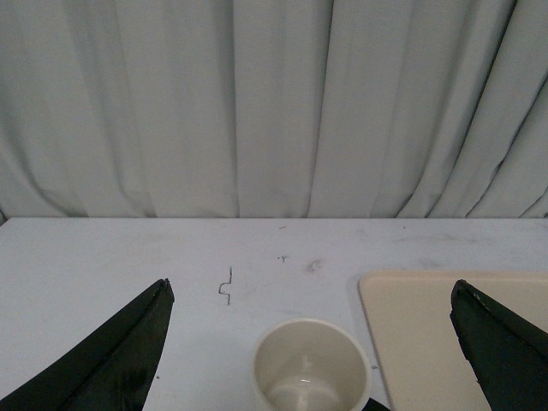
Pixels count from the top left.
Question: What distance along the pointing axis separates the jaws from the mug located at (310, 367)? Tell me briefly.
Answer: Around 5 inches forward.

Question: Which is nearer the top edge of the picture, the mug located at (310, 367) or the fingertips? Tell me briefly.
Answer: The fingertips are closer to the top edge than the mug located at (310, 367).

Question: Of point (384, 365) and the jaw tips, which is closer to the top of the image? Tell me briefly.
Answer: The jaw tips are nearer the top of the image than point (384, 365).

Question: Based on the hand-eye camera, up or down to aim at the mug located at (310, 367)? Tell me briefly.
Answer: Down from the camera's view.

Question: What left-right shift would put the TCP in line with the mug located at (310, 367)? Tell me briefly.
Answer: 1 inch right, approximately.

